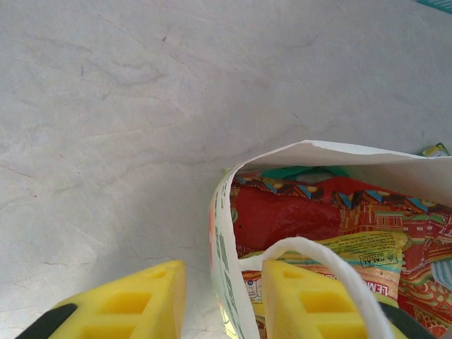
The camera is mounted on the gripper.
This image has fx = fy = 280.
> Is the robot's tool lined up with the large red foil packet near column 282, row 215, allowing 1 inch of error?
No.
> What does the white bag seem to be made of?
The white bag seems to be made of paper.
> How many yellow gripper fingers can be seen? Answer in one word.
Two
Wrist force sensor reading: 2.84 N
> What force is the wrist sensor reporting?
The wrist sensor is reporting a force of 2.84 N.
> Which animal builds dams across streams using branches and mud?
The beaver
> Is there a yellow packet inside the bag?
Yes, there is.
